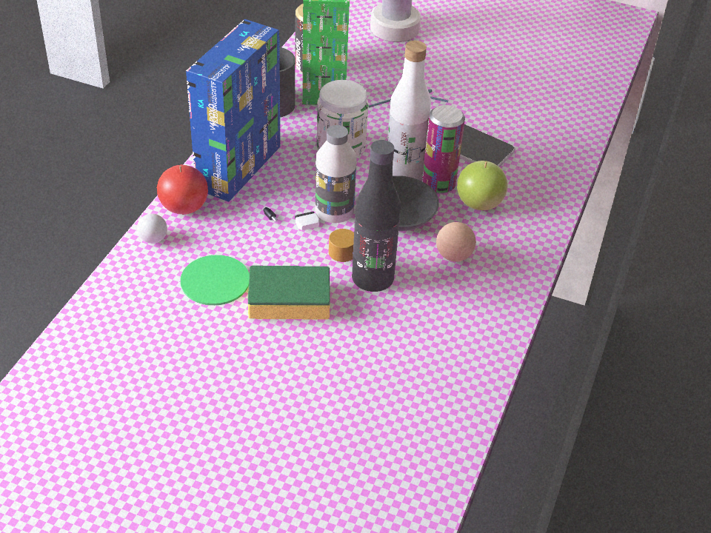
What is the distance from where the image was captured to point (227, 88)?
59.09 inches

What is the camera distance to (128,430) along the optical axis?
132.3cm

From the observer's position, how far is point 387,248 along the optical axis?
57.41 inches

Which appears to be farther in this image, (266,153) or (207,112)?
(266,153)

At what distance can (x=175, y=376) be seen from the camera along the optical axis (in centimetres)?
138.7

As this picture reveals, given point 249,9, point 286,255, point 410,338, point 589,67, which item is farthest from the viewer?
point 249,9

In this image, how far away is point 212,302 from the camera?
4.848ft

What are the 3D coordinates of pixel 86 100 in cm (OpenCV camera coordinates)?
(-78.8, -48.7, 317.0)

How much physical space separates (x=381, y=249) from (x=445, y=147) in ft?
0.765

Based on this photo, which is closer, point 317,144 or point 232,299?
point 232,299

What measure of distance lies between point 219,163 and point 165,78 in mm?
1769

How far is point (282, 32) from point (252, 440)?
236.5 cm

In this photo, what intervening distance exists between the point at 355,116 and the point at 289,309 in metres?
0.365

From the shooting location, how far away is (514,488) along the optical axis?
225.7 centimetres

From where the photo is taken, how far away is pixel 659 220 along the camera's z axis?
2889 millimetres

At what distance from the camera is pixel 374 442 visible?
1325mm

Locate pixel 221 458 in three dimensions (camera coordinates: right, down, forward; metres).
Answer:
(-0.160, 0.230, 1.299)
